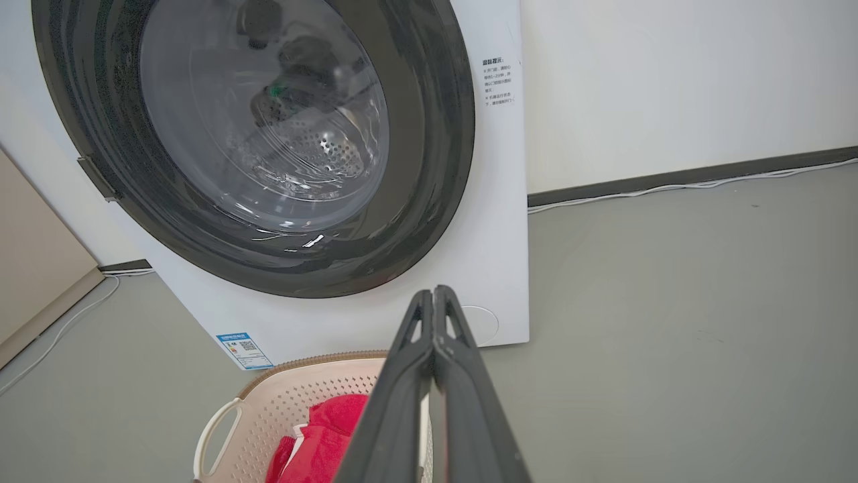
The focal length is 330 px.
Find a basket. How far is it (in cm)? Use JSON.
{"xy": [302, 383], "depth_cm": 57.1}
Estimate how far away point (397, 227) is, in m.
0.459
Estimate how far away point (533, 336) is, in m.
0.697
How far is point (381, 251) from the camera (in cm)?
48.3
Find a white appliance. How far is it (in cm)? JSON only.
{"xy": [293, 323], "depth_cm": 64.6}
